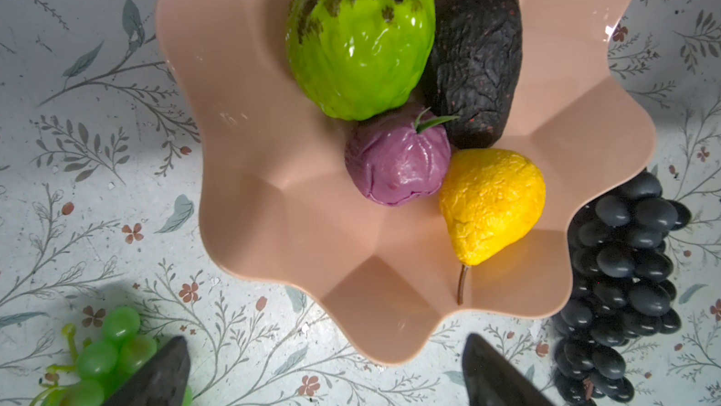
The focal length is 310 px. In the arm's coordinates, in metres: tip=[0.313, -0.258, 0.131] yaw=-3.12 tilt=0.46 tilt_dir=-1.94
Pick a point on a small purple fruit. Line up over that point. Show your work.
Small purple fruit: pixel (398, 150)
Spot straight below the gripper: (300, 274)
Error right in the image ≈ 0.049 m
Error up in the image ≈ 0.059 m
Image right, in the arm's axes = (cos(yaw), sin(yaw)) = (cos(-3.12), sin(-3.12)) = (-1.000, -0.022)
Image up, in the arm's axes = (-sin(yaw), cos(yaw)) = (0.022, -1.000)
Move = error right · image right + error up · image up = 0.049 · (-1.000, -0.022) + 0.059 · (0.022, -1.000) = (-0.048, -0.060) m
Target = tip + move = (0.313, -0.258) + (-0.048, -0.060) = (0.265, -0.318) m
Distance to move = √((-0.048)² + (-0.060)²) = 0.077 m
Already lined up (within 0.02 m)? 0.077 ≥ 0.02, so no
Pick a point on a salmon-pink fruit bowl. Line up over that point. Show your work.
Salmon-pink fruit bowl: pixel (292, 227)
Spot straight below the gripper: (300, 274)
Error right in the image ≈ -0.003 m
Error up in the image ≈ 0.020 m
Image right, in the arm's axes = (cos(yaw), sin(yaw)) = (cos(-3.12), sin(-3.12)) = (-1.000, -0.022)
Image up, in the arm's axes = (-sin(yaw), cos(yaw)) = (0.022, -1.000)
Move = error right · image right + error up · image up = -0.003 · (-1.000, -0.022) + 0.020 · (0.022, -1.000) = (0.003, -0.020) m
Target = tip + move = (0.313, -0.258) + (0.003, -0.020) = (0.316, -0.278) m
Distance to move = √(0.003² + (-0.020)²) = 0.02022 m
Already lined up (within 0.02 m)? 0.02022 ≥ 0.02, so no
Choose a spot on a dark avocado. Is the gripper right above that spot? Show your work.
Dark avocado: pixel (468, 82)
Spot straight below the gripper: (300, 274)
Error right in the image ≈ 0.089 m
Error up in the image ≈ 0.093 m
Image right, in the arm's axes = (cos(yaw), sin(yaw)) = (cos(-3.12), sin(-3.12)) = (-1.000, -0.022)
Image up, in the arm's axes = (-sin(yaw), cos(yaw)) = (0.022, -1.000)
Move = error right · image right + error up · image up = 0.089 · (-1.000, -0.022) + 0.093 · (0.022, -1.000) = (-0.087, -0.095) m
Target = tip + move = (0.313, -0.258) + (-0.087, -0.095) = (0.226, -0.353) m
Distance to move = √((-0.087)² + (-0.095)²) = 0.129 m
Lined up (within 0.02 m)? 0.129 ≥ 0.02, so no
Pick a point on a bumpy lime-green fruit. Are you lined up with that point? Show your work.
Bumpy lime-green fruit: pixel (361, 23)
Spot straight below the gripper: (300, 274)
Error right in the image ≈ 0.022 m
Error up in the image ≈ 0.108 m
Image right, in the arm's axes = (cos(yaw), sin(yaw)) = (cos(-3.12), sin(-3.12)) = (-1.000, -0.022)
Image up, in the arm's axes = (-sin(yaw), cos(yaw)) = (0.022, -1.000)
Move = error right · image right + error up · image up = 0.022 · (-1.000, -0.022) + 0.108 · (0.022, -1.000) = (-0.020, -0.108) m
Target = tip + move = (0.313, -0.258) + (-0.020, -0.108) = (0.293, -0.366) m
Distance to move = √((-0.020)² + (-0.108)²) = 0.110 m
Lined up (within 0.02 m)? 0.110 ≥ 0.02, so no
